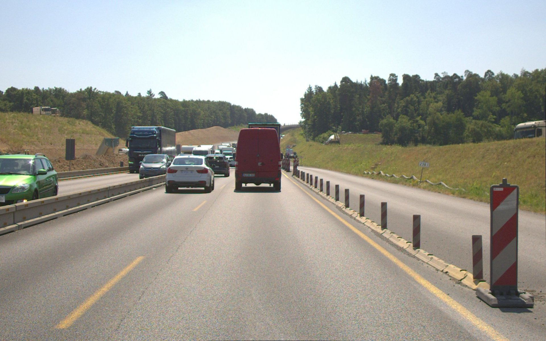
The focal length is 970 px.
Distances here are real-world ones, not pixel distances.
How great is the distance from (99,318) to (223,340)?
158 cm

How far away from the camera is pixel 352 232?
19.4 metres

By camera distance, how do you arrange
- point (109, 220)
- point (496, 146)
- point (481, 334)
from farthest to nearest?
1. point (496, 146)
2. point (109, 220)
3. point (481, 334)

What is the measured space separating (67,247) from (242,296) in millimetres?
6160

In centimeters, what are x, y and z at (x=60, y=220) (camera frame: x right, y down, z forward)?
(-481, 121, 2228)

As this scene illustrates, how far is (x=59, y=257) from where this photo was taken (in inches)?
562

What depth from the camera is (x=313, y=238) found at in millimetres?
17878

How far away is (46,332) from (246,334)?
1722mm

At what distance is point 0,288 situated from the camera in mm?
11133

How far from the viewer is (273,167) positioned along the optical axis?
40.0 m

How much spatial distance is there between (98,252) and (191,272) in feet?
9.62

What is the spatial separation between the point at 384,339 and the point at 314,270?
4904mm

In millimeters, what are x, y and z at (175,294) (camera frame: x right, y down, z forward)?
(-1036, 1378, 10568)

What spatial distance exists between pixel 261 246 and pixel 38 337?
8.32 metres

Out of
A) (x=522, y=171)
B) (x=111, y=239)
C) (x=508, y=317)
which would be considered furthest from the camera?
(x=522, y=171)

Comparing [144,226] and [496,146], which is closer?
[144,226]

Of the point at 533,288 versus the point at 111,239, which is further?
the point at 111,239

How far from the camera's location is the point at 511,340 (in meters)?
8.14

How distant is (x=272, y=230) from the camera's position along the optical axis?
1972 cm

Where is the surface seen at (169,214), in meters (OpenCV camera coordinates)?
(-2.59, 1.20, 24.90)

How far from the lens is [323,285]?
37.4ft

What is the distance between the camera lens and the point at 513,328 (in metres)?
8.82

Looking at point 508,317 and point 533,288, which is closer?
point 508,317
